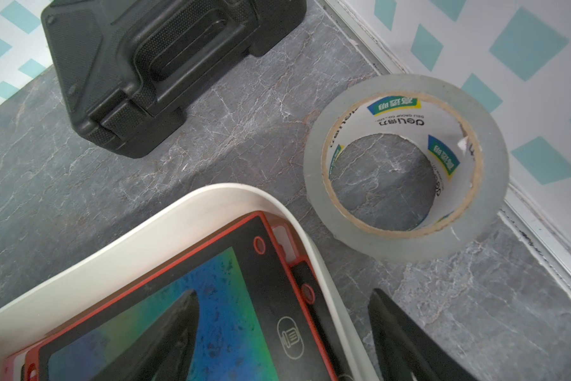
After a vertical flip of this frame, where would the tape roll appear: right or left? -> Right.
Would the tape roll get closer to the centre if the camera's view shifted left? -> No.
